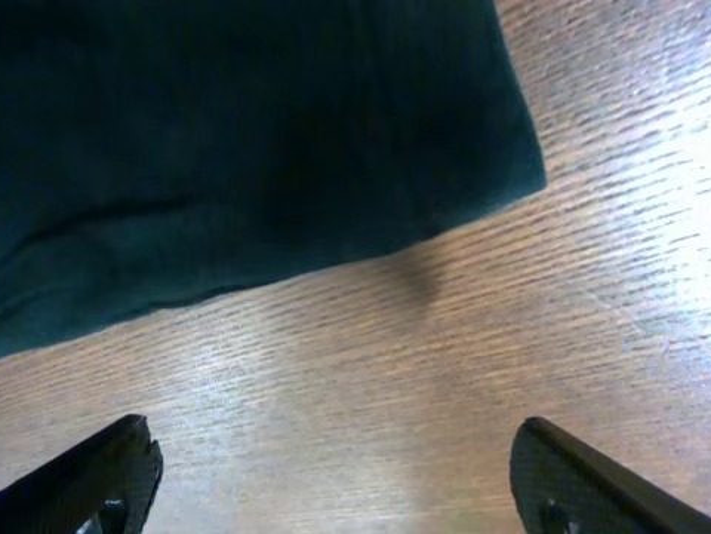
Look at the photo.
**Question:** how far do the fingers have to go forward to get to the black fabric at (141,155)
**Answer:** 1.5 inches.

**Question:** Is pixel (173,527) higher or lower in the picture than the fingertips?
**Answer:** Lower.

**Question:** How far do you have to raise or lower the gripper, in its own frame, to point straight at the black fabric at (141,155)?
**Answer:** 1.9 inches up.

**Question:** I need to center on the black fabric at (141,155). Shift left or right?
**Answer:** Left.

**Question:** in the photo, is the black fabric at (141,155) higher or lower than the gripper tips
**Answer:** Higher.

